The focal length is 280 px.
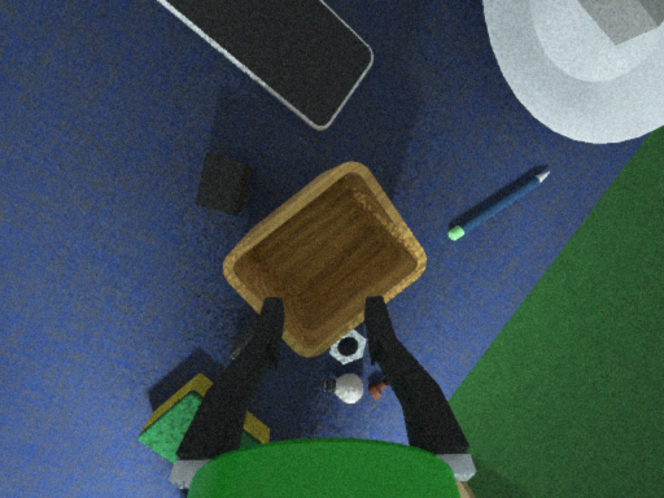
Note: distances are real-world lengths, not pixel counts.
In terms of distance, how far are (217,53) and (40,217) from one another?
184mm

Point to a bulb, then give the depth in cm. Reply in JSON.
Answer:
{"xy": [344, 387], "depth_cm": 26.1}

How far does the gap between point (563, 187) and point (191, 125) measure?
13.73 inches

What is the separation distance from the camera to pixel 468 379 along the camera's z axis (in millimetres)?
1412

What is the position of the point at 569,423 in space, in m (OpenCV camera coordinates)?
(1.378, 1.010, 1.596)

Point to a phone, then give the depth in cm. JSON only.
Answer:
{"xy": [285, 49], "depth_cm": 20.6}

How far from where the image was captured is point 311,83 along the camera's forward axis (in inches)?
8.41

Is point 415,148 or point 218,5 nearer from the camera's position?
point 218,5

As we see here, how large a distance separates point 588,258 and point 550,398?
0.802 meters

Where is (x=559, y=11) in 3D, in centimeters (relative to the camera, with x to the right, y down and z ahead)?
(19.4, -20.3, 23.5)

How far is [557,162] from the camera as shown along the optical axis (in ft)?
0.884

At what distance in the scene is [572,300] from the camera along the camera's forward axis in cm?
140.9

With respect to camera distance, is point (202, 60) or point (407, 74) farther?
point (407, 74)

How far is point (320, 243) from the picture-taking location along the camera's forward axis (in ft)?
0.809

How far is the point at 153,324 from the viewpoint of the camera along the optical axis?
24.2 cm

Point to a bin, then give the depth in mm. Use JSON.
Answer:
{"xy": [327, 257], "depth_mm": 250}

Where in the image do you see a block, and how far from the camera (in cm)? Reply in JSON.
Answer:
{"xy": [223, 184], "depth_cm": 19.0}

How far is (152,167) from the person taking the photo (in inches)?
8.51

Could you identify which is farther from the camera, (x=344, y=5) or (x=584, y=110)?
(x=584, y=110)

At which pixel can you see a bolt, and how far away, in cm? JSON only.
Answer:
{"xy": [378, 388], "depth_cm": 28.0}

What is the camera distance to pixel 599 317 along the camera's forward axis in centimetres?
146.1

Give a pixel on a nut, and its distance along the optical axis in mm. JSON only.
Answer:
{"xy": [349, 349], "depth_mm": 269}

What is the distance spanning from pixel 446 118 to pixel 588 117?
130 millimetres
